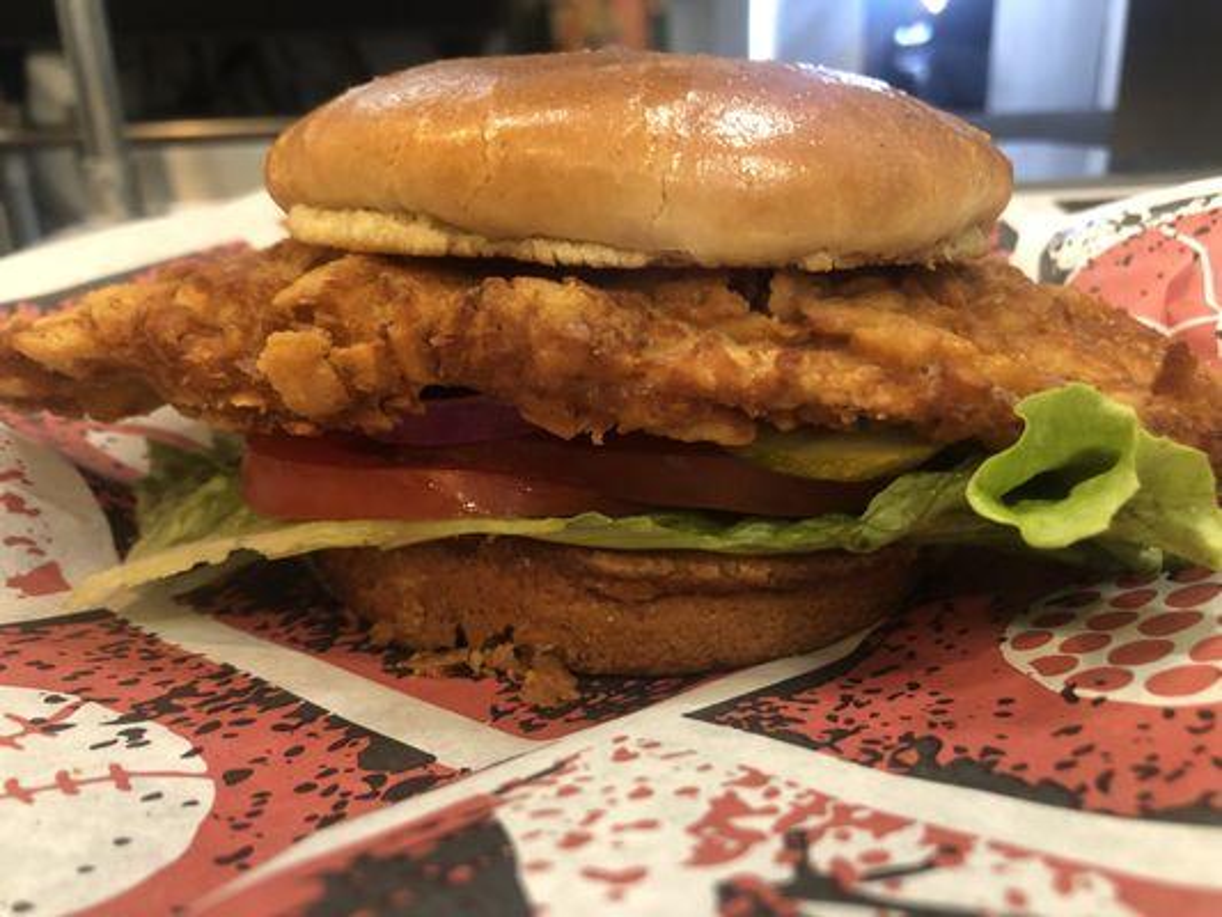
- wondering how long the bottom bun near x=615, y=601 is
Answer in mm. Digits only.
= 86
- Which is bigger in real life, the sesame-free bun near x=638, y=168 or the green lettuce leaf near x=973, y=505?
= green lettuce leaf
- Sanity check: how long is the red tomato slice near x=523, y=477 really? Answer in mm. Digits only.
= 95
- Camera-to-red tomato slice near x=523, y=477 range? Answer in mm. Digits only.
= 292
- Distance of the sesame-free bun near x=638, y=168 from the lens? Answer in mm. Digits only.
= 276
